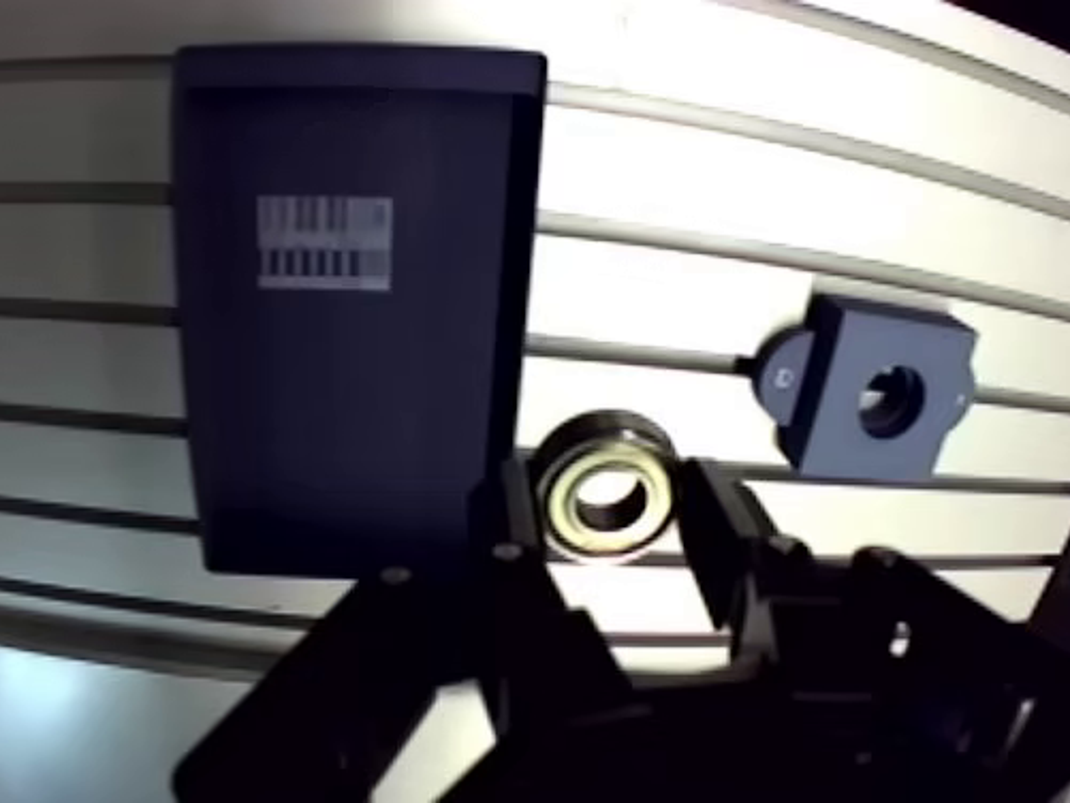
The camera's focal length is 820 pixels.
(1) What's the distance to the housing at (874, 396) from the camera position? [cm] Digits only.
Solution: 34.3
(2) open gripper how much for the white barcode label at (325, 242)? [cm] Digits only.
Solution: 3.6
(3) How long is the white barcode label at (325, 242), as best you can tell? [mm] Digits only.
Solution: 51
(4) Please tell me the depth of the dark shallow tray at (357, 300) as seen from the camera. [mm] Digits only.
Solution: 309
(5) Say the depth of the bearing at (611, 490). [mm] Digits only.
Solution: 178
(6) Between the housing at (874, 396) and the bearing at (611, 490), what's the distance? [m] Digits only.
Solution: 0.227
